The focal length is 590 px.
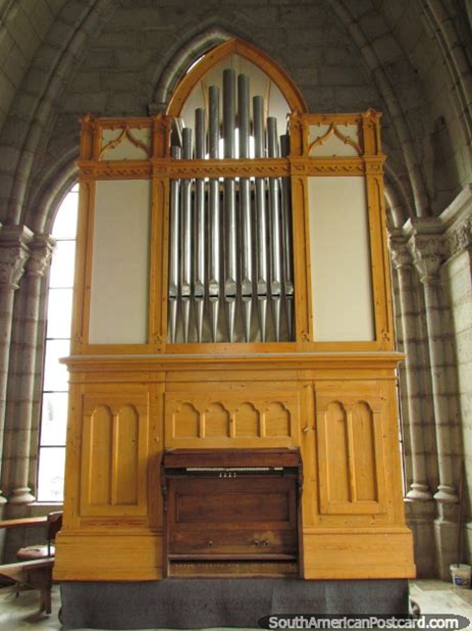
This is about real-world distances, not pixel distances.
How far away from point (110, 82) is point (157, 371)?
16.0ft

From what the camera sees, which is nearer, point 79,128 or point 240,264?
point 240,264

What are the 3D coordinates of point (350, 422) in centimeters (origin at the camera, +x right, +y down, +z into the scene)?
(96, 90, 497)

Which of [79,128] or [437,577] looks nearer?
[437,577]

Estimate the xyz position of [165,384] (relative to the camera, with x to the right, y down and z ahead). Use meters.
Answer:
(-0.61, 0.60, 5.10)

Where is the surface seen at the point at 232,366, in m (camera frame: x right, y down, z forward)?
(-0.03, 0.44, 5.07)

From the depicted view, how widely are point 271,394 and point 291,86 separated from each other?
304cm

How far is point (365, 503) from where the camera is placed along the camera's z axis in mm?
4834

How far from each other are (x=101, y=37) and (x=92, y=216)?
13.4 ft

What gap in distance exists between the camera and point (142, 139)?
569 cm

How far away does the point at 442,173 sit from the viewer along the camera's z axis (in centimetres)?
744

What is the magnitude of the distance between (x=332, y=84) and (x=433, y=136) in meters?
1.57

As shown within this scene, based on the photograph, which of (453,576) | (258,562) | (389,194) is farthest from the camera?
(389,194)

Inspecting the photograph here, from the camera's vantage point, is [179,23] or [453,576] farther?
[179,23]

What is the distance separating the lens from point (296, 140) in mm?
5631

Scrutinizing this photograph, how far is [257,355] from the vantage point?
16.4 feet

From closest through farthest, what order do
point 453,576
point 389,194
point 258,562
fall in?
point 258,562, point 453,576, point 389,194

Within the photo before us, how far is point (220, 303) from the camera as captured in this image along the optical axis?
5289mm

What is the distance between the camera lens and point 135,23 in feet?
27.0

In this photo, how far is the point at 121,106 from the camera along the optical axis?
26.3 ft

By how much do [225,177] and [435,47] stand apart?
3.50 m

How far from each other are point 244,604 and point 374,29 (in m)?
7.20

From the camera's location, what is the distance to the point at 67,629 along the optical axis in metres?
4.75
